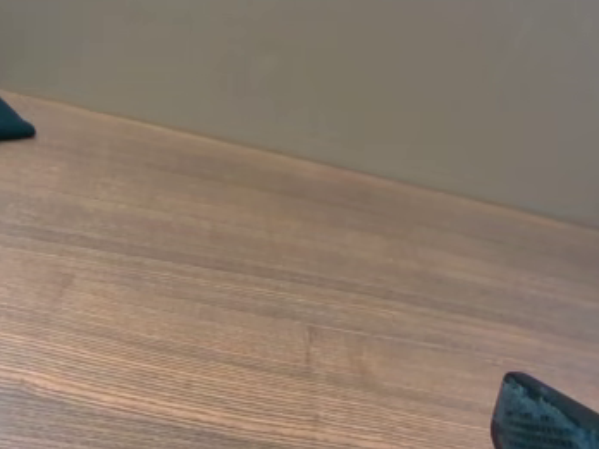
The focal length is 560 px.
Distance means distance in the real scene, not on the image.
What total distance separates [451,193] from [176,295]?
40.2cm

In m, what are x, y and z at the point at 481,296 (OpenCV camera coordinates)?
(0.150, 0.060, 0.496)

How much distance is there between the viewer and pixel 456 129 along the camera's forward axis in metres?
0.631

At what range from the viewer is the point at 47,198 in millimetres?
421

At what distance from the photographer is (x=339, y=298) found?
0.431 metres

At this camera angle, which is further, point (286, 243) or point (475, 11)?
point (475, 11)

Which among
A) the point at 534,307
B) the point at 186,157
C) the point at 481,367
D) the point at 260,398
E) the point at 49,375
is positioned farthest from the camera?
the point at 186,157

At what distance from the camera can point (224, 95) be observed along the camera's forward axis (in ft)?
1.922

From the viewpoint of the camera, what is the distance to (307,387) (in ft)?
1.127

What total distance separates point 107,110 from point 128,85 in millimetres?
39

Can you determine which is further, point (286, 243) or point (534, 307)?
point (534, 307)

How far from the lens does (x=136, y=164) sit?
51.0 centimetres

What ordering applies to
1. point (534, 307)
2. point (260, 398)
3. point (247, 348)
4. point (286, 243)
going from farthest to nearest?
point (534, 307)
point (286, 243)
point (247, 348)
point (260, 398)

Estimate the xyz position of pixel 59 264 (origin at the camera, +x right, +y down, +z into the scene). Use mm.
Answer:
(-163, 27, 362)

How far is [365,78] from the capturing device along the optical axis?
589 millimetres

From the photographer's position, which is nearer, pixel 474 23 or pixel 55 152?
pixel 55 152

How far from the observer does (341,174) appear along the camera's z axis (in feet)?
2.063

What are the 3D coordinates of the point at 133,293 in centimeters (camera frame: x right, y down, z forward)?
(-11.0, 4.6, 36.2)

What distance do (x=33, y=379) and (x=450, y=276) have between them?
1.166 ft

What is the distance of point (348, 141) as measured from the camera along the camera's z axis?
2.061 ft

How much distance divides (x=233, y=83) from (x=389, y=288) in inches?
10.62

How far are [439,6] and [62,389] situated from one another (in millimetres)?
479

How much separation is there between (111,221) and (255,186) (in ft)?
0.534
